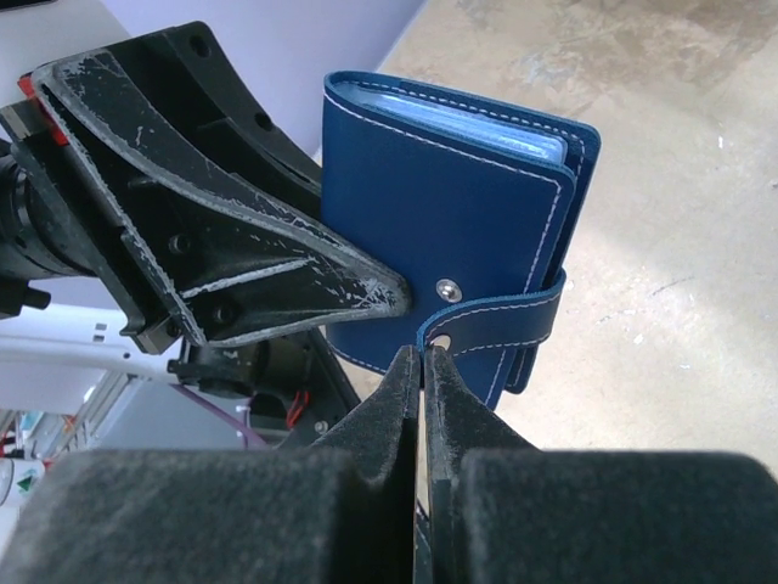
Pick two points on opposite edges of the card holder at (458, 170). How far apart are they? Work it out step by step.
Physical size ≈ 7.5 cm
Edges: (322, 208), (563, 272)
Apparent size = √((563 - 322)² + (272 - 208)²) = 249 px
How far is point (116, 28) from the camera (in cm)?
17.8
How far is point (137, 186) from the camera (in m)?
0.165
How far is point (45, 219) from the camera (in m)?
0.194
